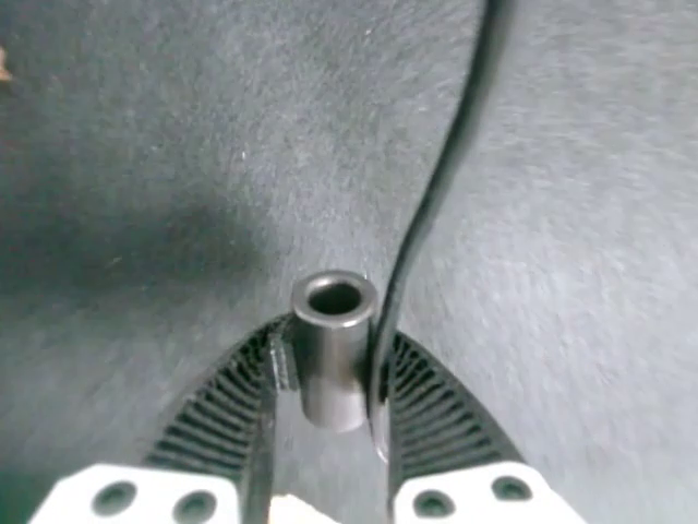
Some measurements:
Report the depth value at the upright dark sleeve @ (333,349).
Approximately 4.3 inches.
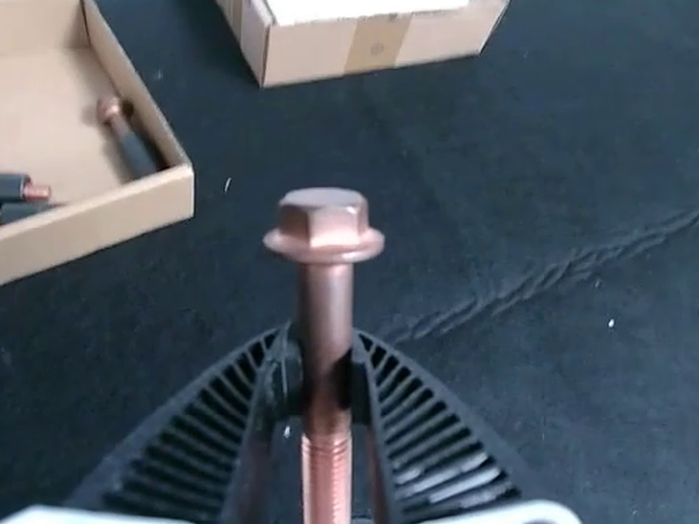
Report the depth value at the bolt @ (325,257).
Approximately 4.3 inches.
